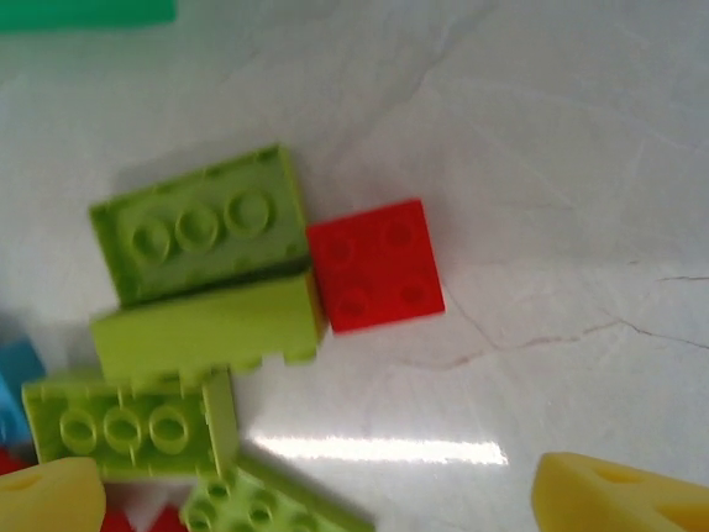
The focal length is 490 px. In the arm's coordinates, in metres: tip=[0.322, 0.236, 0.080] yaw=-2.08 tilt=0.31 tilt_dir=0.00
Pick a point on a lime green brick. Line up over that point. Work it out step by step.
Lime green brick: at (224, 222)
Spot straight below the gripper: (347, 367)
Gap right in the picture ≈ -0.036 m
Gap up in the picture ≈ 0.048 m
Picture right, in the arm's axes = (cos(yaw), sin(yaw)) = (cos(-2.08), sin(-2.08)) = (-0.487, -0.873)
Picture up, in the arm's axes = (-sin(yaw), cos(yaw)) = (0.873, -0.487)
Move = gap right · picture right + gap up · picture up = -0.036 · (-0.487, -0.873) + 0.048 · (0.873, -0.487) = (0.059, 0.008) m
Target = tip + move = (0.322, 0.236) + (0.059, 0.008) = (0.381, 0.244) m
Length of the move = √(0.059² + 0.008²) = 0.060 m
Lined up before the move (within 0.02 m)? 0.060 ≥ 0.02, so no
